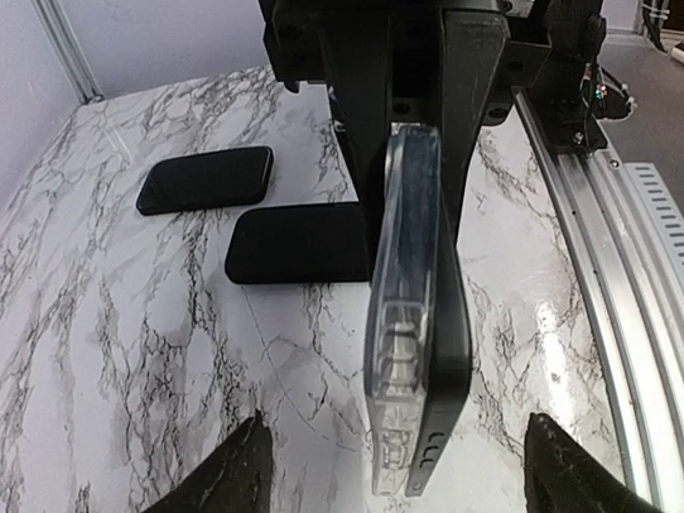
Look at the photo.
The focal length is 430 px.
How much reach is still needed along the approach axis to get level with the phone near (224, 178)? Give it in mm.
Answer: 323 millimetres
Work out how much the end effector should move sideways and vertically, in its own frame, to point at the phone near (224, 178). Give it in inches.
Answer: 6.8 inches to the left / 1.8 inches down
